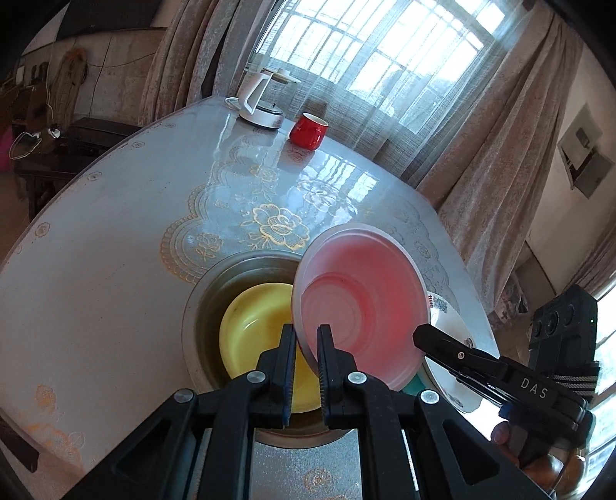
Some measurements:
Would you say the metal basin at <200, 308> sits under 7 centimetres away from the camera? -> no
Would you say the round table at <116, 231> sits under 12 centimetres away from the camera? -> no
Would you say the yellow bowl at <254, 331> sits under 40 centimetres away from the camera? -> yes
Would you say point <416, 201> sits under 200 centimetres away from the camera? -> yes
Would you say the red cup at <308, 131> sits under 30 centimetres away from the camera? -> no
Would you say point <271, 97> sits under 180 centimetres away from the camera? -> yes
